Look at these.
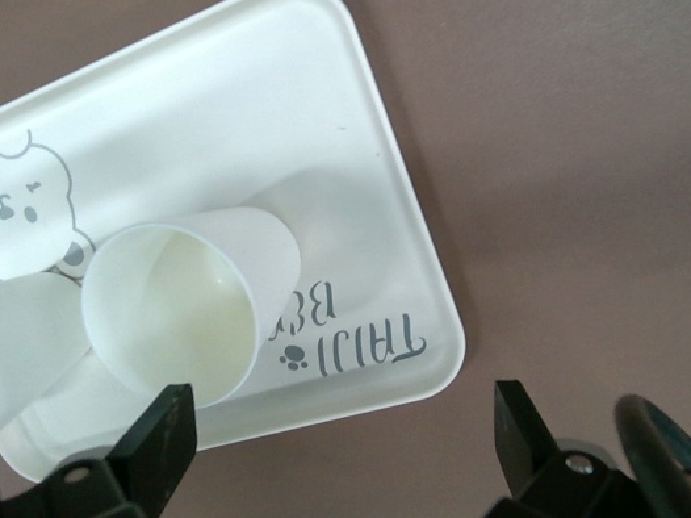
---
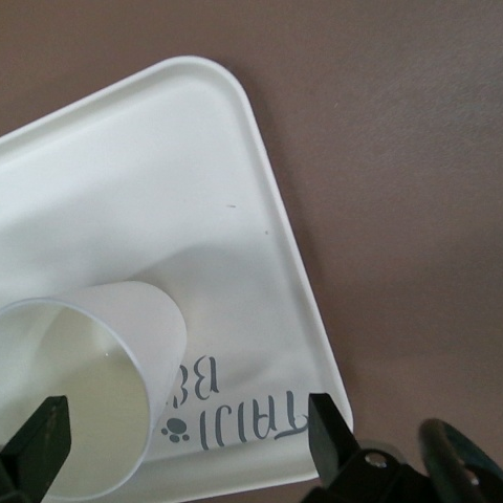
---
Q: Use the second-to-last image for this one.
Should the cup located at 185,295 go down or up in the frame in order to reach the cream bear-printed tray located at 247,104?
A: Up.
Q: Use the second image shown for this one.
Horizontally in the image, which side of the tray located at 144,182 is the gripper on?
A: Right.
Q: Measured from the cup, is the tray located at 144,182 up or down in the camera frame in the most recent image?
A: Up.
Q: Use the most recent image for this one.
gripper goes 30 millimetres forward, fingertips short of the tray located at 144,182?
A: Yes.
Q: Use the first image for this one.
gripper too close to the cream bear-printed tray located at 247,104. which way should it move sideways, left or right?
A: Right.
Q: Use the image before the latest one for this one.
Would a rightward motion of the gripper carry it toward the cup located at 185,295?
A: No.
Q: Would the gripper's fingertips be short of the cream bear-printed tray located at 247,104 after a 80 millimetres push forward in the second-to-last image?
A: Yes.
